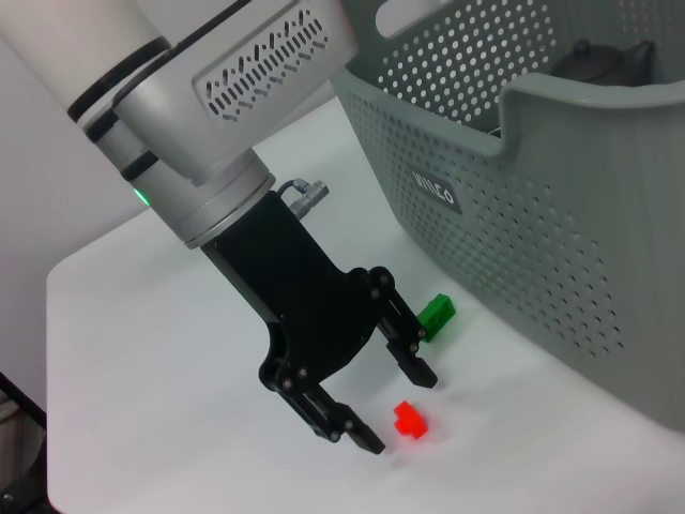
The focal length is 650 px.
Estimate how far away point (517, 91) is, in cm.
22.8
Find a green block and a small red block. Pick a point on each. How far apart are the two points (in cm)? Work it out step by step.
Green block: pixel (437, 314), depth ≈ 42.8 cm
Small red block: pixel (410, 421), depth ≈ 37.0 cm
Gap in the image plane ≈ 6.1 cm
Depth gap = 42.8 - 37.0 = 5.8 cm
Total distance = sqrt(gap in the image plane^2 + depth gap^2) = sqrt(6.1^2 + 5.8^2) = 8.4 cm
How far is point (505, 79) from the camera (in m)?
0.57
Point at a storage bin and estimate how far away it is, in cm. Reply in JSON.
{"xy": [558, 215], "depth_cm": 26.9}
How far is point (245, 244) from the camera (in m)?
0.30
